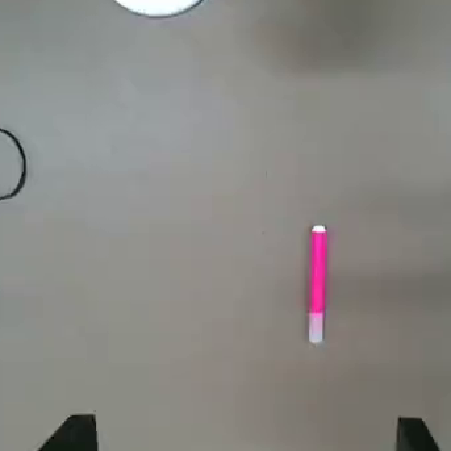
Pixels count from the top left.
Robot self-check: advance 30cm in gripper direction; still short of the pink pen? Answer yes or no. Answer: yes
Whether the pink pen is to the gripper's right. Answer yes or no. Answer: yes
